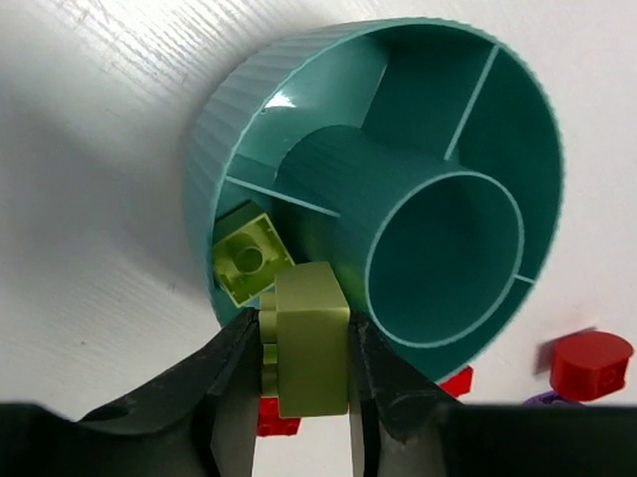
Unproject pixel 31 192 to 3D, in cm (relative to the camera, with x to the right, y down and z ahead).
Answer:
(-12.5, -2.0, 22.0)

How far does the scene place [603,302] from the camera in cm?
39.9

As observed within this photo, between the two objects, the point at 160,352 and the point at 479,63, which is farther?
the point at 160,352

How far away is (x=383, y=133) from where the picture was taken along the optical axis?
8.63 inches

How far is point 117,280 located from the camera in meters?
0.246

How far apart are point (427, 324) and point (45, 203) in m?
0.173

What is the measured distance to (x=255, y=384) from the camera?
0.391 ft

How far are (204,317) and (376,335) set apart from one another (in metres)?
0.171

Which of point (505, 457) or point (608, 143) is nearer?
point (505, 457)

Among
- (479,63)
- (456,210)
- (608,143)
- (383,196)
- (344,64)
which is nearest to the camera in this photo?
(383,196)

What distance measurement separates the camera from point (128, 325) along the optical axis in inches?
10.08

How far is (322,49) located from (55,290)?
173 mm

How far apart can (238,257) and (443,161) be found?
3.59 inches

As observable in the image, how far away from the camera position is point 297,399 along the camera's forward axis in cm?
13.4

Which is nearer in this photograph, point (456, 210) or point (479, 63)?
point (479, 63)

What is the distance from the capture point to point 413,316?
18.9 cm

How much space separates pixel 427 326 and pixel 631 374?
38.2cm

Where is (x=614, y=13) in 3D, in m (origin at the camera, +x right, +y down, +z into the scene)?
(0.179, -0.136, 0.306)

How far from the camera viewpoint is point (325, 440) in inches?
13.15

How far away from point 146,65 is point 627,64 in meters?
0.294

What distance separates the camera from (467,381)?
32.2 cm

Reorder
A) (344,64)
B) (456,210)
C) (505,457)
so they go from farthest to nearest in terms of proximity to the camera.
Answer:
(344,64)
(456,210)
(505,457)

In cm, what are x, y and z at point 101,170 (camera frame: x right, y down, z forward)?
(-9.7, -3.0, 22.8)
